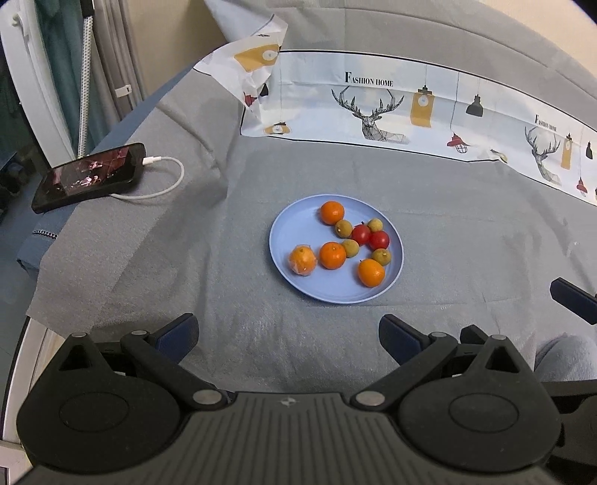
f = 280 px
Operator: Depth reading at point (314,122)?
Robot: 63 centimetres
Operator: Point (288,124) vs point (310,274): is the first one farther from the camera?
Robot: yes
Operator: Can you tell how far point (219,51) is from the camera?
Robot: 47 centimetres
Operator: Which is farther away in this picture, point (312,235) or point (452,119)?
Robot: point (452,119)
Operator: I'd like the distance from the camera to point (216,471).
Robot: 4 centimetres
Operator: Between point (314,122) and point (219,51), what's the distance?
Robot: 29 centimetres
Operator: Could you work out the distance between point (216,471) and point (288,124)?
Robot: 68 centimetres
